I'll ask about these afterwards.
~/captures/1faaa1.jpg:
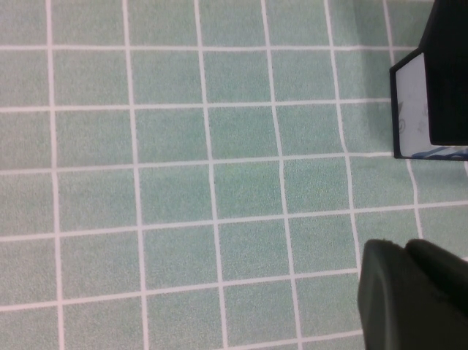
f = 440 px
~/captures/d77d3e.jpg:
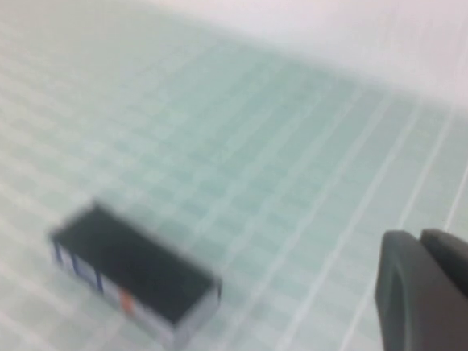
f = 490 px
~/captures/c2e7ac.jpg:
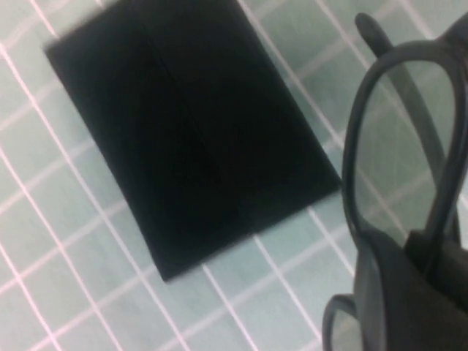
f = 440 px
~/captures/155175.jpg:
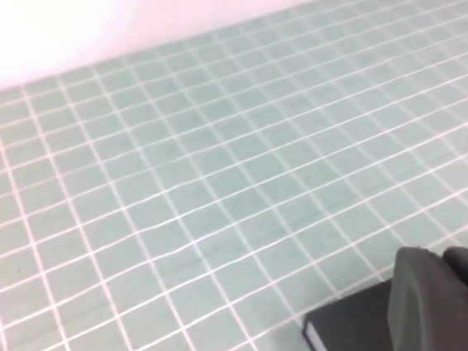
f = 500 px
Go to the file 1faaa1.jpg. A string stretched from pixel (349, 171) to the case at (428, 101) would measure 6.6 centimeters.
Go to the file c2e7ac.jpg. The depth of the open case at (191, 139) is 28.1 centimeters.
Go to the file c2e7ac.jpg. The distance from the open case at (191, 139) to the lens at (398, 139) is 13.7 centimeters.
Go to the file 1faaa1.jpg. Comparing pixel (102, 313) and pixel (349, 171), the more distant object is pixel (349, 171).
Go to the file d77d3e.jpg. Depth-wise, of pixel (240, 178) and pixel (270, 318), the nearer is pixel (270, 318).
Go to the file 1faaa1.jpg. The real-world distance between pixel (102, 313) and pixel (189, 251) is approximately 6.0 centimeters.
